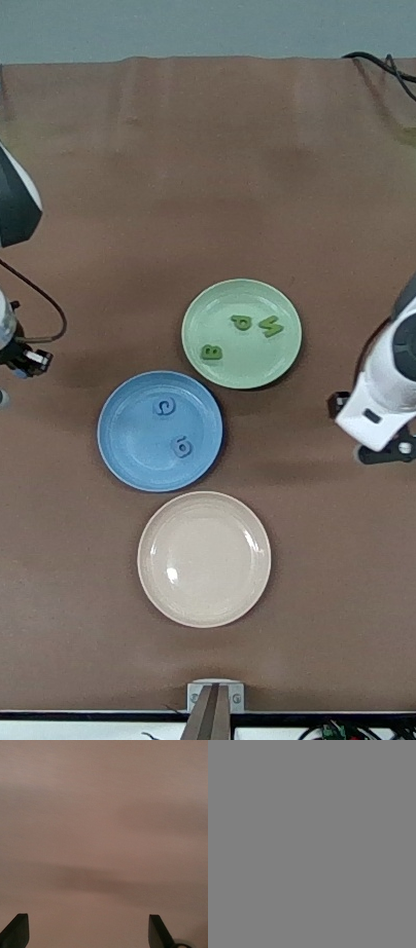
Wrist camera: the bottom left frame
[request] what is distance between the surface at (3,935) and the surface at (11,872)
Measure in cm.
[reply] 14.2 centimetres.
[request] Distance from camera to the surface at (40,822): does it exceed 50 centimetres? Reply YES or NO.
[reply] NO.
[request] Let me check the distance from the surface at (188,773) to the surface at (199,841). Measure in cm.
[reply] 7.1 centimetres.
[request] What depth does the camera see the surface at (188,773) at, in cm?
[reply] 20.4 centimetres.
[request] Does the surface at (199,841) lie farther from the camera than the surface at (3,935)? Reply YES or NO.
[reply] YES.
